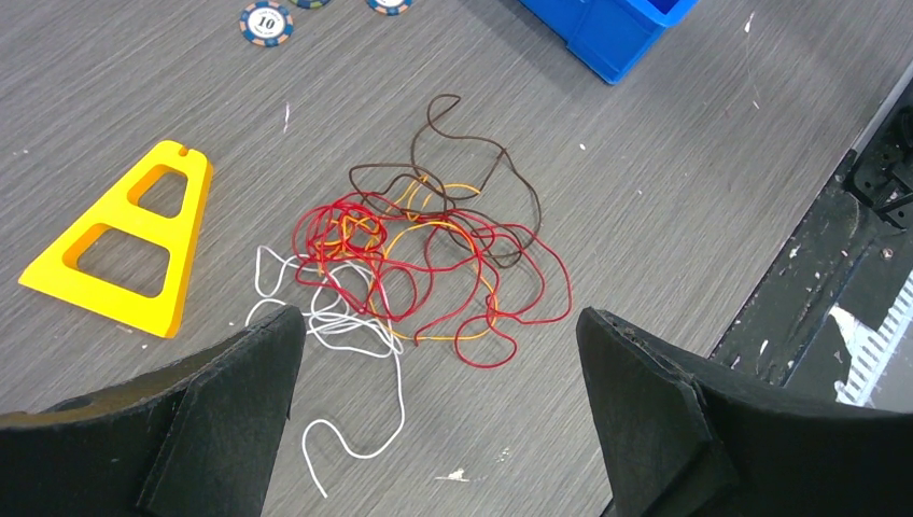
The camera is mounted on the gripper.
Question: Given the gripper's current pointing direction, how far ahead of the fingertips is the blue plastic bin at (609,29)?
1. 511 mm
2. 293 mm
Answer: 2

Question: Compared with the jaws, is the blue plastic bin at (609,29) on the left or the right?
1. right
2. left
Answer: 1

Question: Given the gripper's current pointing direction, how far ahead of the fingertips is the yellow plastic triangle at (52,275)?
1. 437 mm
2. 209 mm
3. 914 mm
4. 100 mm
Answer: 4

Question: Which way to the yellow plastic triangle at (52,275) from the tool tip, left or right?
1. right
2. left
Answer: 2

